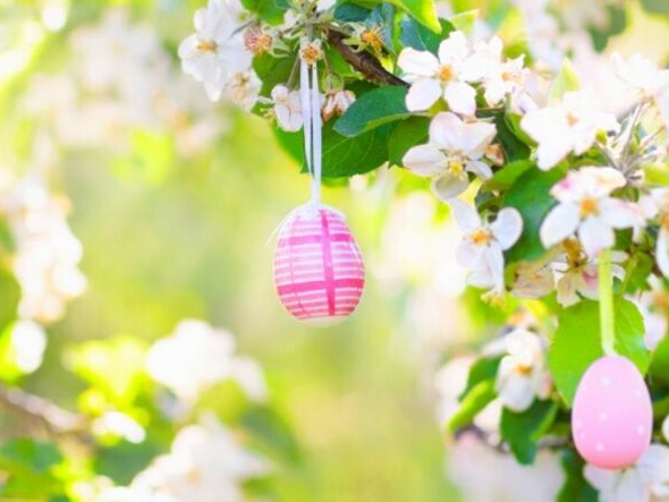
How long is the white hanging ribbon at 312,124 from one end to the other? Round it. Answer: roughly 6 cm
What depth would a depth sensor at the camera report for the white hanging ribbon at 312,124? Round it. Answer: roughly 67 cm
